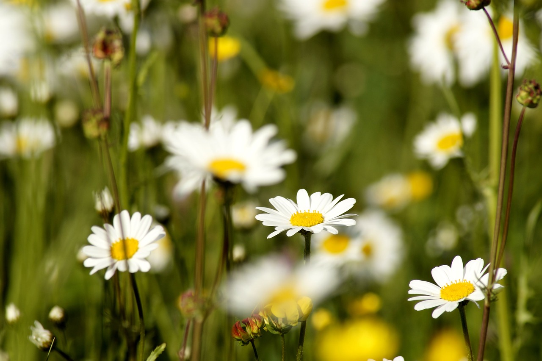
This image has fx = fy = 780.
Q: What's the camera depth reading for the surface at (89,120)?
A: around 28.7 cm
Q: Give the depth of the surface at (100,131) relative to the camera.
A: around 28.5 cm
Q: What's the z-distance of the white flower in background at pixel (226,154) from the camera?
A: around 29.4 cm
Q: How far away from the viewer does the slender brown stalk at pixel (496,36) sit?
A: around 26.9 cm
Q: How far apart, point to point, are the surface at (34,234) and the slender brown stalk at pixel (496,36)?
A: around 20.2 cm
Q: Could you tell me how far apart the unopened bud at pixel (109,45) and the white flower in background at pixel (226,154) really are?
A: around 6.1 cm
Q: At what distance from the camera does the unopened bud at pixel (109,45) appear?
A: around 29.6 cm
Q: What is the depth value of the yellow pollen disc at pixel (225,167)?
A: around 27.9 cm
